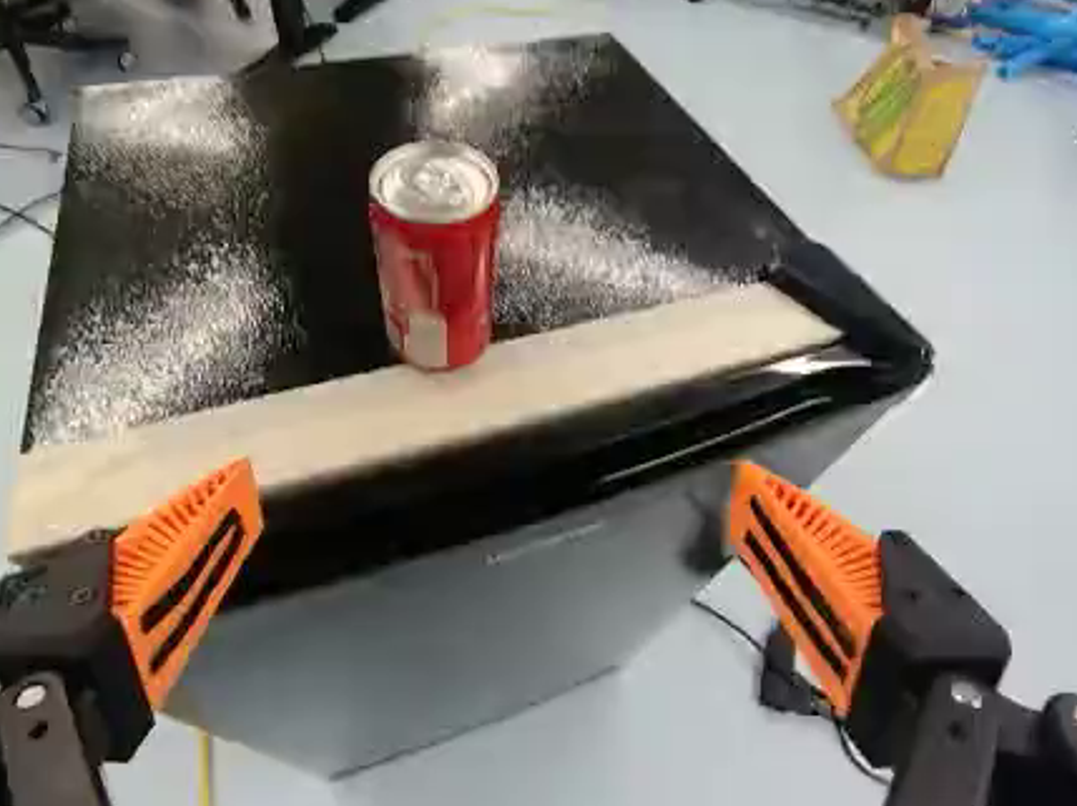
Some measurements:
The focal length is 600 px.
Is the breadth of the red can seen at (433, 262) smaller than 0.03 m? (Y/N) N
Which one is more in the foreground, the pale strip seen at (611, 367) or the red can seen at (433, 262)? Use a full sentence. Of the pale strip seen at (611, 367) and the red can seen at (433, 262), the lower depth value goes to the red can.
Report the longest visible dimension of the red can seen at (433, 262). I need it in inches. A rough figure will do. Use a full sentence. At its longest, the red can seen at (433, 262) measures roughly 4 in.
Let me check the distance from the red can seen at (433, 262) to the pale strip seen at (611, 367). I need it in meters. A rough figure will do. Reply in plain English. Straight-line distance, the red can seen at (433, 262) to the pale strip seen at (611, 367): 0.12 m.
